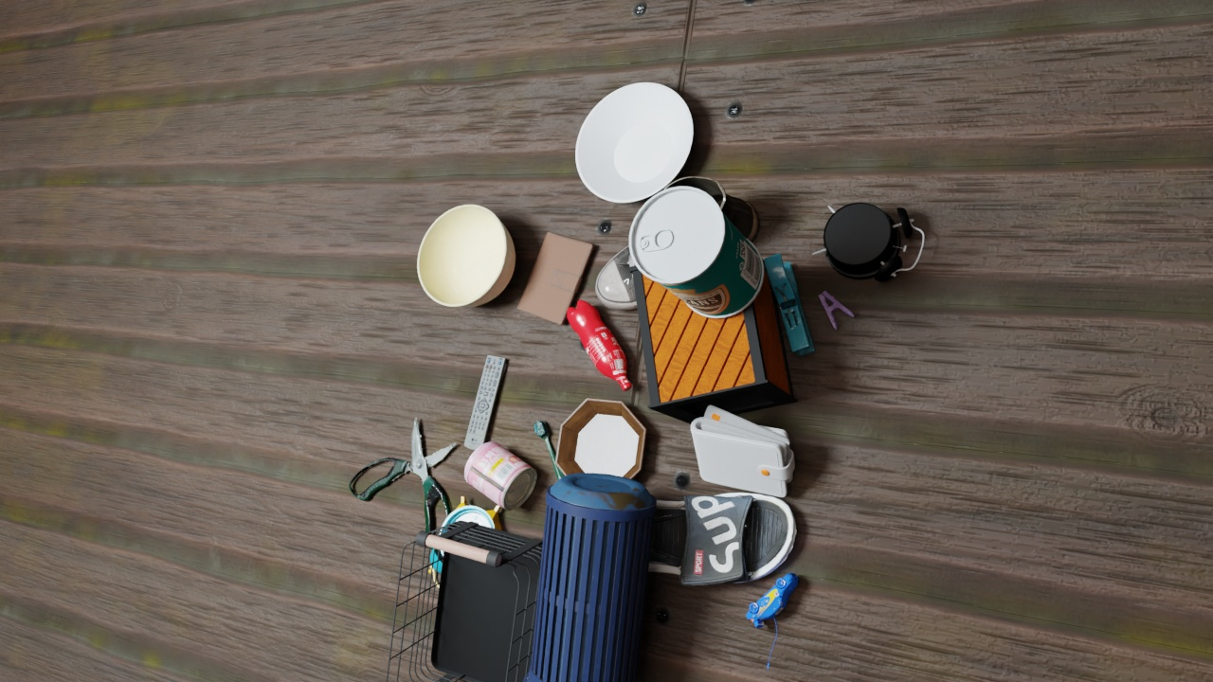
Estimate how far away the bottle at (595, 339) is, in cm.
115.8
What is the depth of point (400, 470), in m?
1.257
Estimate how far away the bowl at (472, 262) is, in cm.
125.7
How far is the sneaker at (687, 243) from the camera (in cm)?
110.9
